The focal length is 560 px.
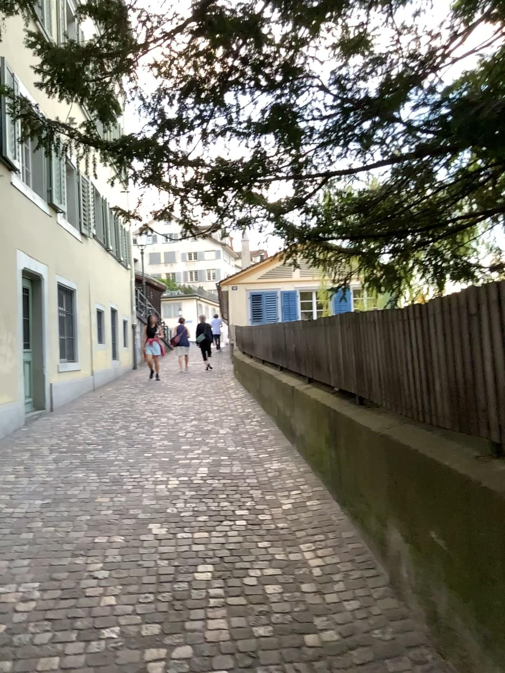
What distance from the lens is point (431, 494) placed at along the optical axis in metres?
2.31

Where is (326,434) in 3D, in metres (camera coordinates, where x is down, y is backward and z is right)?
(0.81, -4.33, 0.58)

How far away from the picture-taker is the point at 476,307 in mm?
2162

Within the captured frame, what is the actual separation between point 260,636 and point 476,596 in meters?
1.05

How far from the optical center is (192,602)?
111 inches

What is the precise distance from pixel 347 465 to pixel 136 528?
148cm

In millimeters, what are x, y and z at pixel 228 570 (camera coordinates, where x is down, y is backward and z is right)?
(1365, -3166, -127)

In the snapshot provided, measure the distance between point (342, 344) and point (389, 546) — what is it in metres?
1.67

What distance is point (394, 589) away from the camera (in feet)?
9.05

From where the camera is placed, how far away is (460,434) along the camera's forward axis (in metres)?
2.34

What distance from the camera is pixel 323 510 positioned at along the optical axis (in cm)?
400

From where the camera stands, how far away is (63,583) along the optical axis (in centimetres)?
299

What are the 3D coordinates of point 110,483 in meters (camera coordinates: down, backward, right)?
(1.30, -4.72, -1.19)

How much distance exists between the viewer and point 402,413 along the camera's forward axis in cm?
304

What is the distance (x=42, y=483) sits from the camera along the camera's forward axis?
4684 millimetres

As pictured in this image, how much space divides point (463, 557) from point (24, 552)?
8.59 feet

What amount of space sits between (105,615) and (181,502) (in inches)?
63.5
